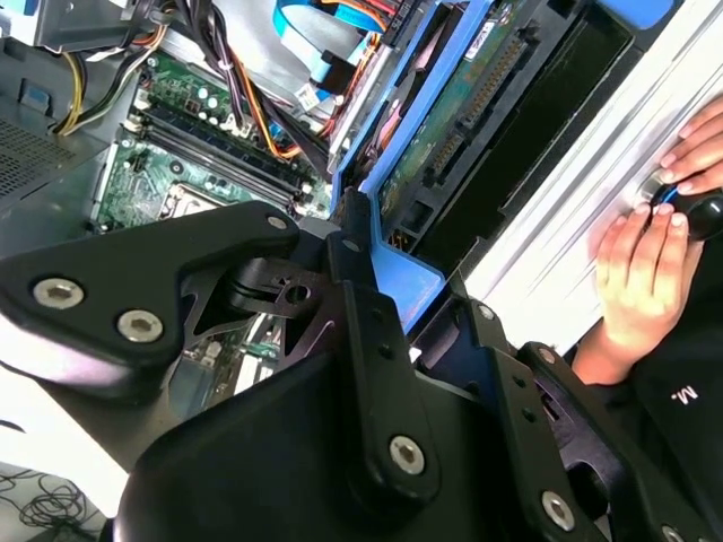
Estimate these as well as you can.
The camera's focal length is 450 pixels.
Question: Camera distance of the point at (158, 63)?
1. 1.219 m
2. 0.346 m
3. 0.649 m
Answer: 2

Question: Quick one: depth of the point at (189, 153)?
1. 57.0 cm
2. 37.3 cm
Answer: 2

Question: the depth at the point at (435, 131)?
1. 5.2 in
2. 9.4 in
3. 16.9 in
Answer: 1

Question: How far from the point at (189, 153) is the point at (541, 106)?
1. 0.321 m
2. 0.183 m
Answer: 1

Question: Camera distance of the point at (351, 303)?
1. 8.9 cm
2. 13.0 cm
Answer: 1

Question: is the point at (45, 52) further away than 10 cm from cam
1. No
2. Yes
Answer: 2

